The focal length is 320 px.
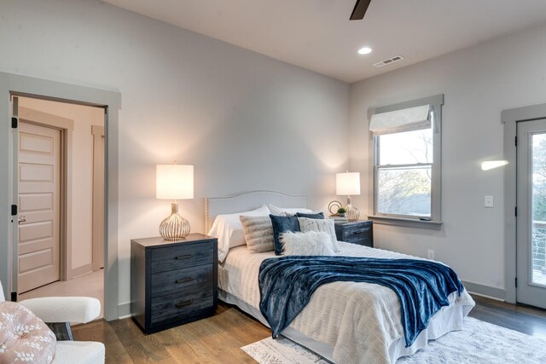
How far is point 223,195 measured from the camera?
380 cm

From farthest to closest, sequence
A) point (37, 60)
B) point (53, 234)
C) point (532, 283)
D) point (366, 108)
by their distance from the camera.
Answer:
point (366, 108)
point (53, 234)
point (532, 283)
point (37, 60)

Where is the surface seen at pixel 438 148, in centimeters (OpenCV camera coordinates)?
(213, -43, 419)

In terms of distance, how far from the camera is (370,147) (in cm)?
494

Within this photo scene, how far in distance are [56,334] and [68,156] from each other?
3.25 meters

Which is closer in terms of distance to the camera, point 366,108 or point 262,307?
point 262,307

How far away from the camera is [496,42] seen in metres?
3.67

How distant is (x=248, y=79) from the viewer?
4.05 meters

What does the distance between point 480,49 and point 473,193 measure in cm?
170

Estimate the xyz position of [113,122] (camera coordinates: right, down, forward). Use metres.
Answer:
(-1.49, -0.56, 3.04)

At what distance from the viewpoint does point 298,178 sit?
458cm

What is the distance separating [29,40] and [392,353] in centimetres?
361

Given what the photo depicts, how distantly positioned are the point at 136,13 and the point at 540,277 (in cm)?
491

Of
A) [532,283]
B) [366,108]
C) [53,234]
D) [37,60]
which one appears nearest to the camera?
[37,60]

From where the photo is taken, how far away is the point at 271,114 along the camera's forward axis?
168 inches

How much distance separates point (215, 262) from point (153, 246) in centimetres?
64

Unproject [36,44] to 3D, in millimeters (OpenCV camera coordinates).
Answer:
(-1946, -1129, 2672)

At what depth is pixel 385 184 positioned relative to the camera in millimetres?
4809

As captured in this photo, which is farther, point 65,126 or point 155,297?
point 65,126

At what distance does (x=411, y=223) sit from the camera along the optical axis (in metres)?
4.42

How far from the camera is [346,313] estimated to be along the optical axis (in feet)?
6.82

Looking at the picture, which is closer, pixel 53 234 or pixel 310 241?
pixel 310 241

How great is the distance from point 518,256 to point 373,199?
1883 mm
